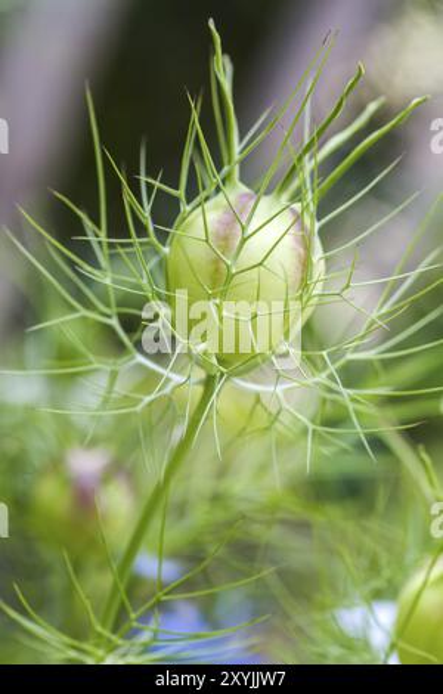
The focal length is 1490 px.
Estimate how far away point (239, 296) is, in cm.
20.5
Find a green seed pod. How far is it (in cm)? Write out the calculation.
Position in the image: (242, 276)
Edges: (231, 371), (253, 192)
Size in the image = sqrt((253 - 231)^2 + (371 - 192)^2) = 180 px
True size: about 2.5 cm
Depth = focal length * true size / size in the image = 1490 * 2.5 / 180 = 20.7 cm
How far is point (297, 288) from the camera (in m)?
0.208
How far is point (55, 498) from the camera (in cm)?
28.1
